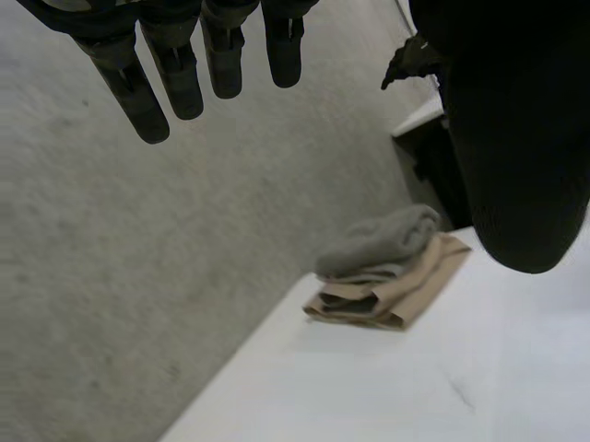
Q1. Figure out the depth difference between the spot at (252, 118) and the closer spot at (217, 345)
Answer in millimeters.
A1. 276

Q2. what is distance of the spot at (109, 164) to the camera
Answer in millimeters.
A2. 699

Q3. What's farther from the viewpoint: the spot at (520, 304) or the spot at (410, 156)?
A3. spot at (410, 156)

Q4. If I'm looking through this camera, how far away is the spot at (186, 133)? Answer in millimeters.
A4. 856

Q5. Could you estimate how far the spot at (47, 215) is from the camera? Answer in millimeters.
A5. 600

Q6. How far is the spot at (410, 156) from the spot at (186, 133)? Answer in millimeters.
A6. 1282

